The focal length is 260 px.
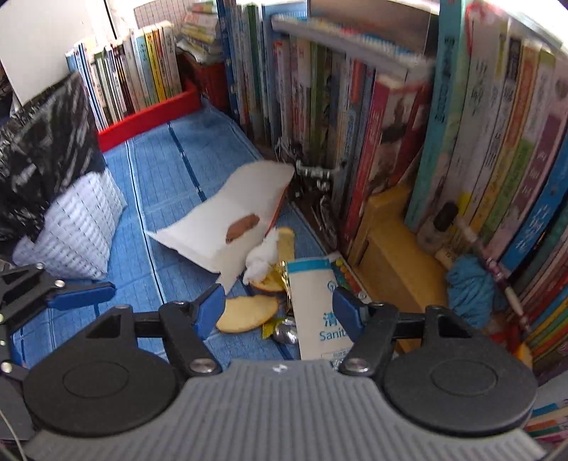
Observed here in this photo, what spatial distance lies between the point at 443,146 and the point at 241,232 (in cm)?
25.7

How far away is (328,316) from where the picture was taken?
267 millimetres

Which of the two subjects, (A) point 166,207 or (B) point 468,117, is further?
(A) point 166,207

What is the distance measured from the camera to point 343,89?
0.24 m

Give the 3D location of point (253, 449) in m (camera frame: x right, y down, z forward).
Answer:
(-0.005, 0.038, 0.032)

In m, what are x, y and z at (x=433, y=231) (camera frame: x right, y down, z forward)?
(0.142, 0.006, 0.219)

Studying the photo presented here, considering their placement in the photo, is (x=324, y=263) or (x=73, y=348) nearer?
(x=73, y=348)

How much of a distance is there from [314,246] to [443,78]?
0.25 metres

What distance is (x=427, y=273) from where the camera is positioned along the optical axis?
221 mm

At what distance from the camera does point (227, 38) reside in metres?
0.32

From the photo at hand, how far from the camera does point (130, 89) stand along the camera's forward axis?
0.51 meters

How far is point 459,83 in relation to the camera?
0.14 meters

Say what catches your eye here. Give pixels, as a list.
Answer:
- black-lined bin (43,149)

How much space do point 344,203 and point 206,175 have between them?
0.23 metres

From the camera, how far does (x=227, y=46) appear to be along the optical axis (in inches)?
13.09

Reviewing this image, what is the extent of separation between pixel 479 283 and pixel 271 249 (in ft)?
0.72

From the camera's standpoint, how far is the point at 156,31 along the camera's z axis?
43.2 cm

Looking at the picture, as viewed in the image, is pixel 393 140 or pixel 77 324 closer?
pixel 393 140
